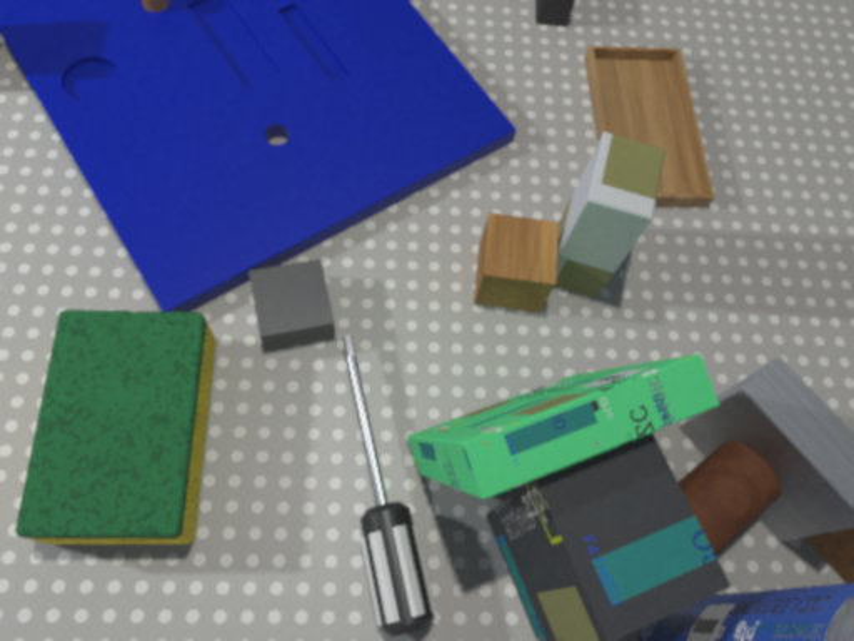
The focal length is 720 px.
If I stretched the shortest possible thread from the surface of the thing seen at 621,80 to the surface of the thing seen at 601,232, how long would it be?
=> About 1.8 cm
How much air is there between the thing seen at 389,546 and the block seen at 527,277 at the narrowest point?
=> About 6.0 cm
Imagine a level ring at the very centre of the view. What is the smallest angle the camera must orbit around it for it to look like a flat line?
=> About 67°
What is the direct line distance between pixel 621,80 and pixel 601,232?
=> About 14.5 cm
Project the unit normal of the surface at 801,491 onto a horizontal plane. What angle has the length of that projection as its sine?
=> About 90°
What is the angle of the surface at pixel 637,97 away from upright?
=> About 90°
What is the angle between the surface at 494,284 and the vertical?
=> About 1°
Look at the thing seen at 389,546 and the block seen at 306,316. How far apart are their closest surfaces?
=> About 0.5 cm
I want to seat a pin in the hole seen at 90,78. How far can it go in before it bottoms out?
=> About 0.4 cm
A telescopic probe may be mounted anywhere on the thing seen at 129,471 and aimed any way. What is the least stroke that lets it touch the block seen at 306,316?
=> About 2.0 cm
